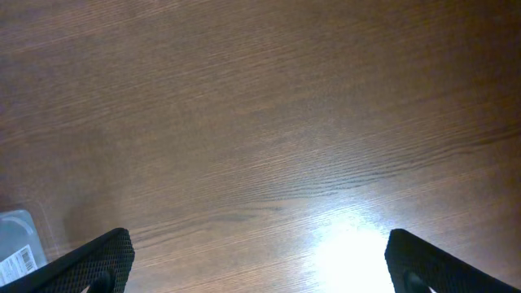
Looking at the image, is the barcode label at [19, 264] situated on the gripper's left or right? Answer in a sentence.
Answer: It's left for the barcode label at [19, 264].
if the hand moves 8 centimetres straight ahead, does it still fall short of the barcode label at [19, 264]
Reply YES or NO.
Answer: YES.
